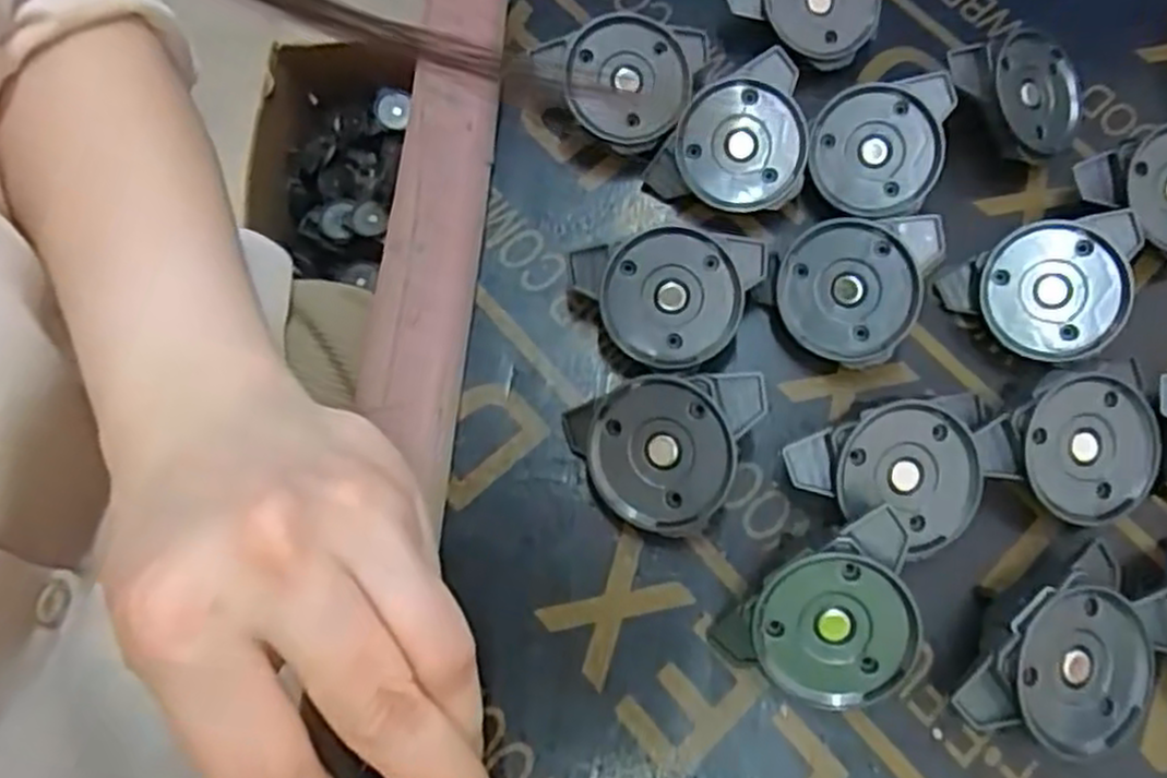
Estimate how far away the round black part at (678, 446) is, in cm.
23.4
